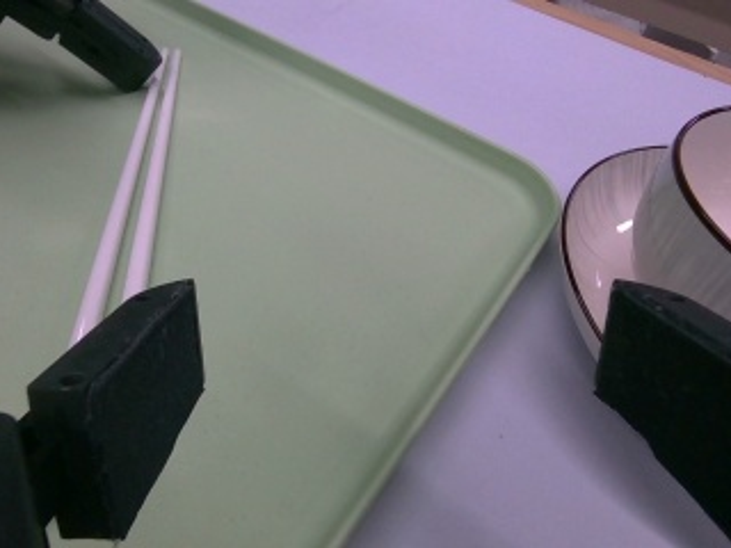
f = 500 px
Question: I'm wondering how far point x=421, y=44 is from point x=259, y=222. Give it in mm. Answer in JSON.
Answer: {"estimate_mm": 204}

Question: Estimate how far from the lens point x=259, y=222 is. Give it in mm. Answer in JSON.
Answer: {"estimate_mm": 202}

Question: what depth is point x=183, y=275 at
Give it in mm. Answer in JSON.
Answer: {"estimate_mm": 180}

